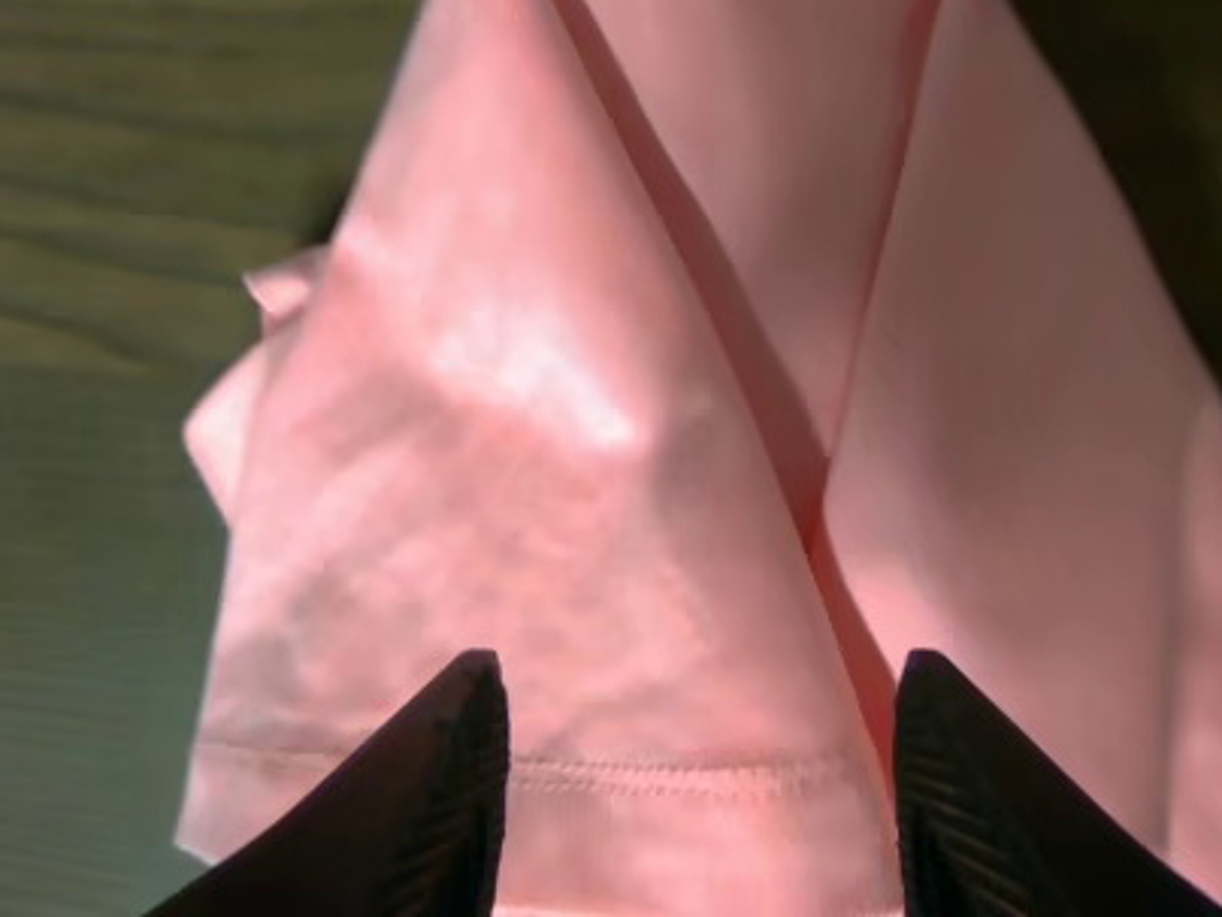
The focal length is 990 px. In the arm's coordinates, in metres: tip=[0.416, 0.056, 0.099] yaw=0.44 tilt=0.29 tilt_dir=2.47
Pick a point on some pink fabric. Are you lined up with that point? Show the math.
Pink fabric: pixel (715, 413)
Going straight down, the gripper lands at: (776, 450)
Offset right in the image ≈ -0.005 m
Offset up in the image ≈ 0.021 m
Image right, in the arm's axes = (cos(yaw), sin(yaw)) = (cos(0.44), sin(0.44)) = (0.905, 0.426)
Image up, in the arm's axes = (-sin(yaw), cos(yaw)) = (-0.426, 0.905)
Move = offset right × image right + offset up × image up = -0.005 × (0.905, 0.426) + 0.021 × (-0.426, 0.905) = (-0.013, 0.017) m
Goal = tip + move = (0.416, 0.056) + (-0.013, 0.017) = (0.403, 0.073) m
Distance to move = √((-0.013)² + 0.017²) = 0.021 m
Lined up (within 0.02 m)? 0.021 ≥ 0.02, so no
